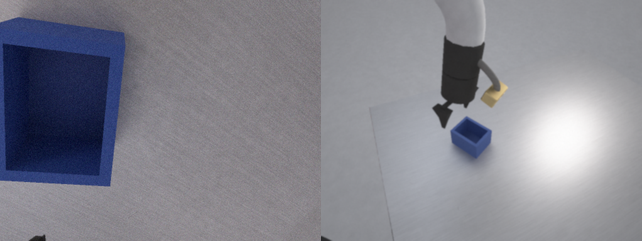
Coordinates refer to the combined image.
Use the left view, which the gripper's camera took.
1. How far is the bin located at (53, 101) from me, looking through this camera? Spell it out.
Two hundred fifty-four millimetres.
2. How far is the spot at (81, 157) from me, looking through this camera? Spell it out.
Two hundred thirty-eight millimetres.
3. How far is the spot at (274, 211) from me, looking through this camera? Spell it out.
Three hundred twenty-six millimetres.
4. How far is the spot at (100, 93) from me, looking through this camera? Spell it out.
Two hundred fifty-six millimetres.
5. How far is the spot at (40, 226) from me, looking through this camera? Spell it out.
Two hundred ninety-nine millimetres.
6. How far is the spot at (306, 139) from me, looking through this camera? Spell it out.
Two hundred ninety-eight millimetres.
